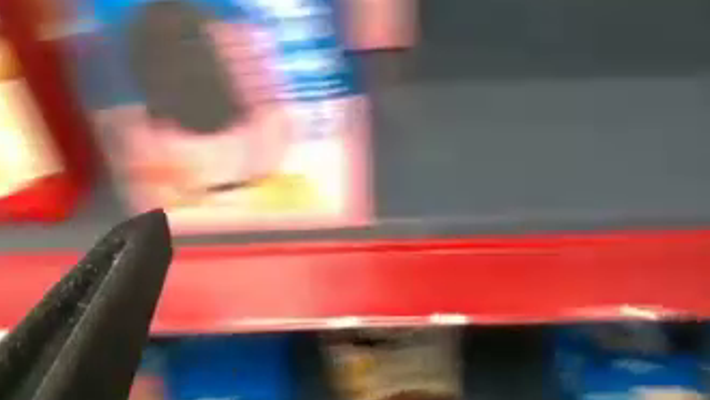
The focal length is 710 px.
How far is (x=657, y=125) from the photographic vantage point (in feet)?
1.005

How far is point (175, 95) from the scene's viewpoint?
0.670 ft

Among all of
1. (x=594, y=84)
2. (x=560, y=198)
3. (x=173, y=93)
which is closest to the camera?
(x=173, y=93)

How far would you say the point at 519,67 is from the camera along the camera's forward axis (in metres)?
0.349

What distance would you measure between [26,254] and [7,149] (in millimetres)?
35

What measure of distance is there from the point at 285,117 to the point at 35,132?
78mm

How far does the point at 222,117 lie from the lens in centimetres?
20.7

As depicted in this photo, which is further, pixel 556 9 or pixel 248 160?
pixel 556 9

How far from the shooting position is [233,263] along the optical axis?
0.765 ft

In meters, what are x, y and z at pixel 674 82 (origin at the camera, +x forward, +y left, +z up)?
(0.334, -0.153, 0.056)

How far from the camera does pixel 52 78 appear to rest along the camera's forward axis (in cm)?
22.4

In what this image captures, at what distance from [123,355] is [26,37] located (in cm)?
14.4

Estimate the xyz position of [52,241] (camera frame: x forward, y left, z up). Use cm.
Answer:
(23.3, 9.8, -1.4)

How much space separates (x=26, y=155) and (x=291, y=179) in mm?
82

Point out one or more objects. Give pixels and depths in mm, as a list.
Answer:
- blue box (226, 61): 199 mm

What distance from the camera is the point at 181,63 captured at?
19.9cm

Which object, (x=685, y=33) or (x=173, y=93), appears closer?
(x=173, y=93)

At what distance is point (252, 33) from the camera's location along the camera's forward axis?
7.67 inches
